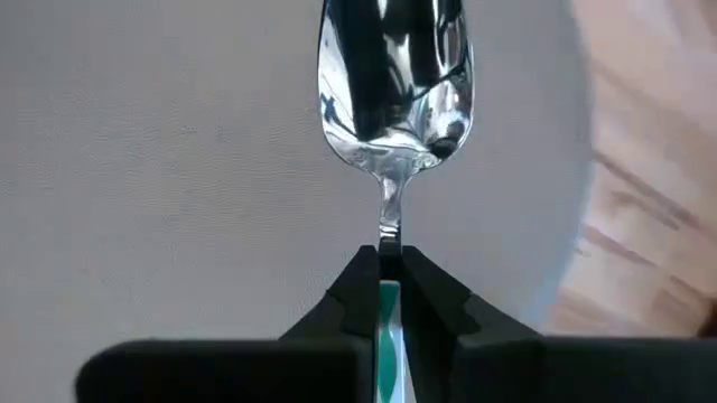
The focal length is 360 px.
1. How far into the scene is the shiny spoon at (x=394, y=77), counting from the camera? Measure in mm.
100 millimeters
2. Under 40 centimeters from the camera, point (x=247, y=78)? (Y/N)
Y
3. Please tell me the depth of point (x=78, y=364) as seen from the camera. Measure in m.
0.186 meters
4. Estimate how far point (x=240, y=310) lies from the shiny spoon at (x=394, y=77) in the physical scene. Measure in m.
0.156 meters
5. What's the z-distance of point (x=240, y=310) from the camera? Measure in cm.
19.9 centimeters
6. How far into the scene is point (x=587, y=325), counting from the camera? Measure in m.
0.260 meters
